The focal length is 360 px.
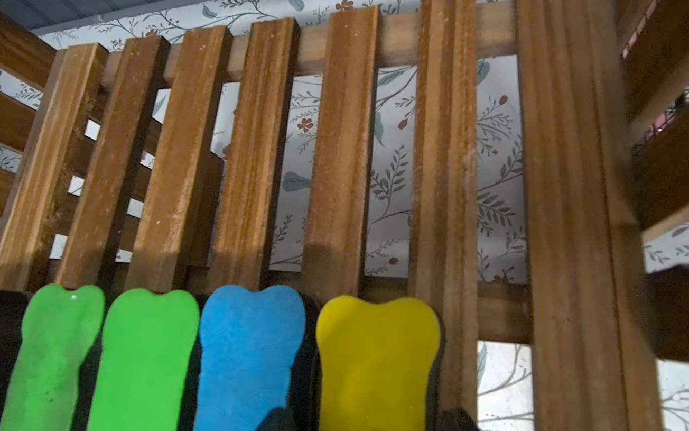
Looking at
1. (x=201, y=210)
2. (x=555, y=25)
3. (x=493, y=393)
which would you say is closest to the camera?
(x=555, y=25)

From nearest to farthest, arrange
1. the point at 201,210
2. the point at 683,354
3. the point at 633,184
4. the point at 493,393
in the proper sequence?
the point at 683,354
the point at 633,184
the point at 201,210
the point at 493,393

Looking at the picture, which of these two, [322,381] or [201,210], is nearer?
[322,381]

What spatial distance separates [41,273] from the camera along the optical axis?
0.18 meters

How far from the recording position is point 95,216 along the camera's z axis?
0.18m

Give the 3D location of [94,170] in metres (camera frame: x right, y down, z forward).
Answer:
(-0.122, -0.021, 0.185)

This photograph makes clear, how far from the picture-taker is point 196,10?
1.414 ft

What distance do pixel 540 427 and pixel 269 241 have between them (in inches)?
4.45

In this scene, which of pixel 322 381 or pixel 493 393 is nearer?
pixel 322 381

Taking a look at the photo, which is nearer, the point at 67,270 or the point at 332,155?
the point at 332,155

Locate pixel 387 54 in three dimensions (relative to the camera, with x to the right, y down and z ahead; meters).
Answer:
(0.020, -0.067, 0.161)

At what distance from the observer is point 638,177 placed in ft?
0.36

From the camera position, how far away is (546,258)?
11.3 centimetres

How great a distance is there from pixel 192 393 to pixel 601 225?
0.14 m

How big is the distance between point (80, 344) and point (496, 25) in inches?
7.85

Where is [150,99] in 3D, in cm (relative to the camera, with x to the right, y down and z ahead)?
(-10.0, -5.6, 19.4)

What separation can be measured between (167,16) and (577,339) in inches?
19.98

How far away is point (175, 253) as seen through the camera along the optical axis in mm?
157

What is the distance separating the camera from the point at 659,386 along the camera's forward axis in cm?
9.5

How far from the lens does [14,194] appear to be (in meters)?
0.20

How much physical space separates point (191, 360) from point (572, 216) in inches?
5.33

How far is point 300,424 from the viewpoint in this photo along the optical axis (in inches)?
4.13

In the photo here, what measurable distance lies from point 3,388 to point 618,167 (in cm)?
24.0
